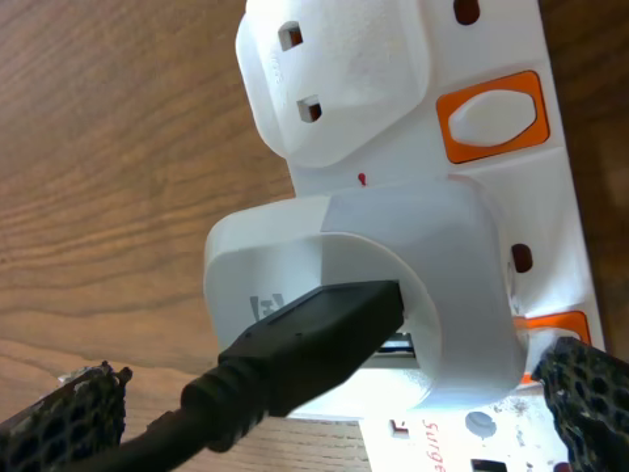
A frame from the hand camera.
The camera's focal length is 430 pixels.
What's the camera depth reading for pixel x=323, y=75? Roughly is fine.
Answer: 4 inches
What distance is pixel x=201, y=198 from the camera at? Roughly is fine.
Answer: 7 inches
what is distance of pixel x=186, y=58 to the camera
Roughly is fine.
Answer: 6 inches
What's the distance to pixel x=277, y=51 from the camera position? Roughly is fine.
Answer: 4 inches
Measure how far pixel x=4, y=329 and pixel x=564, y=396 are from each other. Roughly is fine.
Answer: 13 inches
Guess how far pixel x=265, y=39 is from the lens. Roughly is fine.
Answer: 4 inches
